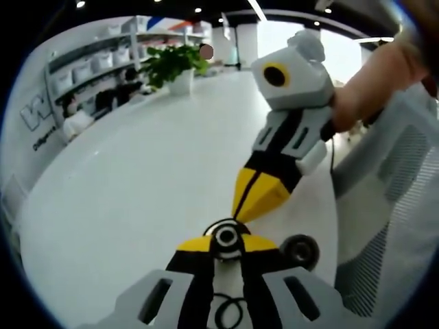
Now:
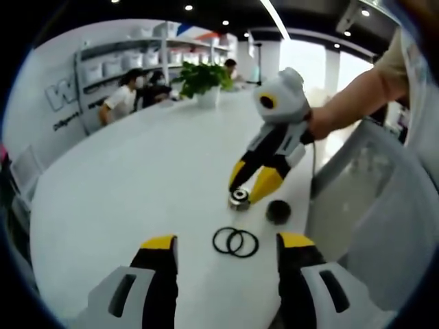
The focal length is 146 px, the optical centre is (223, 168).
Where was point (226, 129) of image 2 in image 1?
[202, 118]
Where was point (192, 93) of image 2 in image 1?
[161, 82]
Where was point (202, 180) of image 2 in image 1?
[167, 206]
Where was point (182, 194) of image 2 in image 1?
[140, 234]
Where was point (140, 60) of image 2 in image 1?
[110, 60]
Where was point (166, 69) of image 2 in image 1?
[138, 64]
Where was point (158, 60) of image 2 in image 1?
[129, 56]
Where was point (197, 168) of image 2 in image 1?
[161, 185]
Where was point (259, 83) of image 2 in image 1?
[238, 65]
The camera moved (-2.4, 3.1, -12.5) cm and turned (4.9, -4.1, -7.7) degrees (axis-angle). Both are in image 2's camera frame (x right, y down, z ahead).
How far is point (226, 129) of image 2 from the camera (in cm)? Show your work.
Same point in image 1: (202, 118)
Lens distortion: small
With the camera's turn undone = (202, 118) rotated by (-4.9, 4.1, 7.7) degrees = (219, 130)
Disparity in x = 219 - 226 = -7 px, too small to triangulate
Depth by eye ≈ 52.0 cm
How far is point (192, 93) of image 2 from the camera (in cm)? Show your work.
Same point in image 1: (161, 82)
Lens distortion: too large to triangulate
Depth by eye ≈ 75.6 cm
